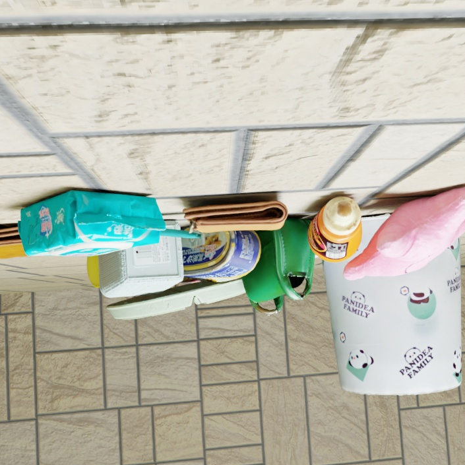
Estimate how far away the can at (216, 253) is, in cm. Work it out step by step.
Endpoints: (182, 258), (260, 255)
True size: about 10.5 cm
Apparent size = sqrt((260 - 182)^2 + (258 - 255)^2) = 78 px
Focal length: about 610 px
Distance from the camera = focal length * true size / apparent size = 610 * 10.5 / 78 = 82.1 cm
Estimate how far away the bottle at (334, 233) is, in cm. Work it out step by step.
Endpoints: (335, 197), (334, 262)
True size: about 7.6 cm
Apparent size = sqrt((335 - 334)^2 + (262 - 197)^2) = 65 px
Distance from the camera = focal length * true size / apparent size = 610 * 7.6 / 65 = 71.3 cm
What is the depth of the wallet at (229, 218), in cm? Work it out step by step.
Endpoints: (185, 218), (288, 210)
True size: about 11.3 cm
Apparent size = sqrt((288 - 185)^2 + (218 - 210)^2) = 103 px
Distance from the camera = focal length * true size / apparent size = 610 * 11.3 / 103 = 66.9 cm
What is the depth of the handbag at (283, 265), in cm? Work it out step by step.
Endpoints: (279, 229), (279, 310)
True size: about 11.1 cm
Apparent size = 310 - 229 = 81 px
Distance from the camera = focal length * true size / apparent size = 610 * 11.1 / 81 = 83.6 cm
